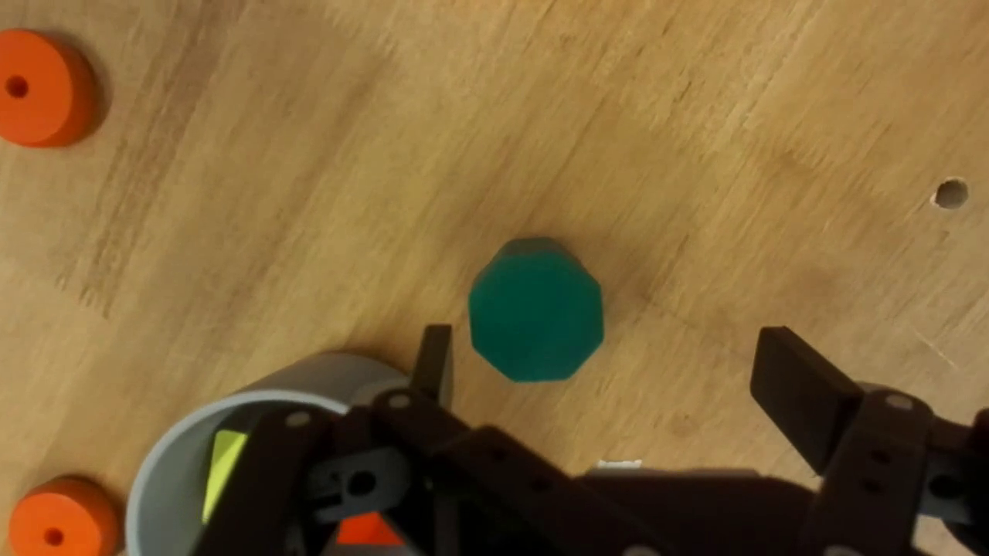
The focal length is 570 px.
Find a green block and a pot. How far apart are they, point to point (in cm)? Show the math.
Green block: at (535, 316), depth ≈ 15.5 cm
Pot: at (324, 374), depth ≈ 17.1 cm
Gap across the image ≈ 6.5 cm
Depth gap = 17.1 − 15.5 = 1.6 cm
Distance = √(gap across the image² + depth gap²) = √(6.5² + 1.6²) = 6.7 cm
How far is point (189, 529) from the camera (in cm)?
16.7
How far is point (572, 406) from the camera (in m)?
0.202
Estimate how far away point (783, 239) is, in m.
0.188
